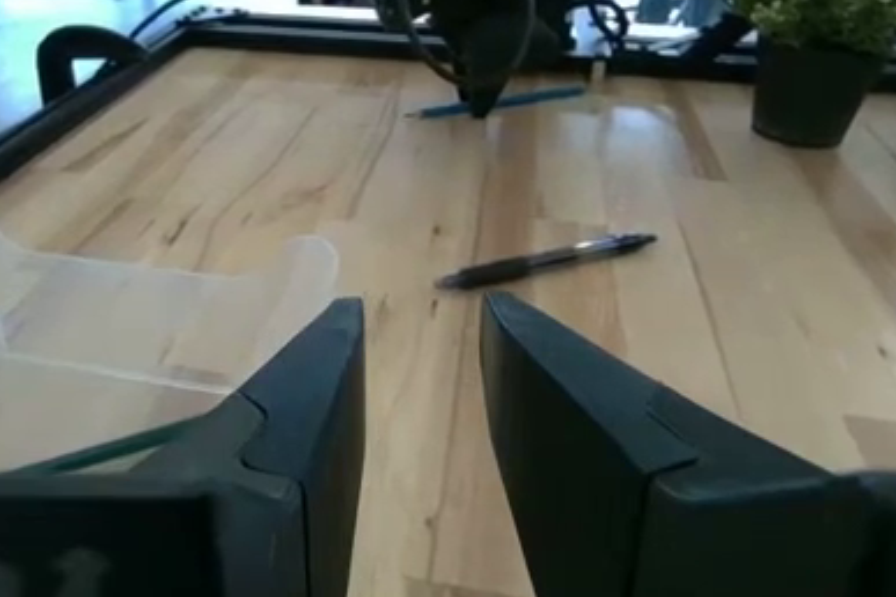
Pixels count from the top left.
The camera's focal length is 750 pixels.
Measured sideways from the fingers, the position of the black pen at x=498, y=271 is 7.0 centimeters right.
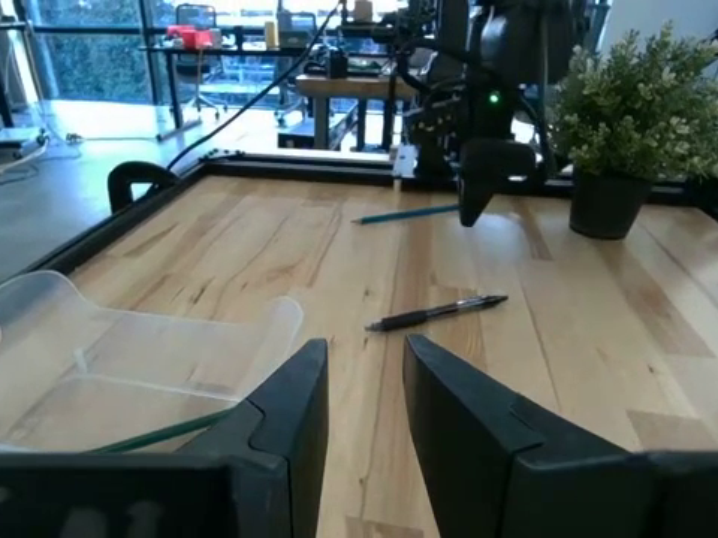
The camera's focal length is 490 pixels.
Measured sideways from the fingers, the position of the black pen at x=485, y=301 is 14.0 centimeters right.
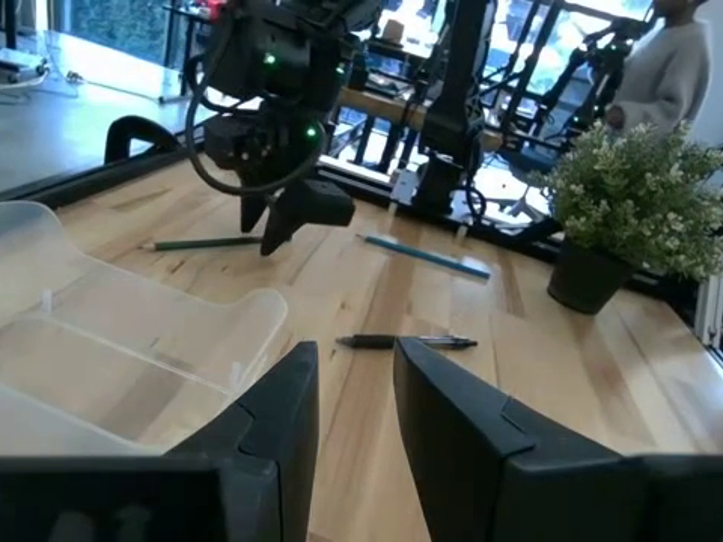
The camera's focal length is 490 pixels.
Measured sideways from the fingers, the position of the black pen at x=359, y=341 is 3.1 centimeters right.
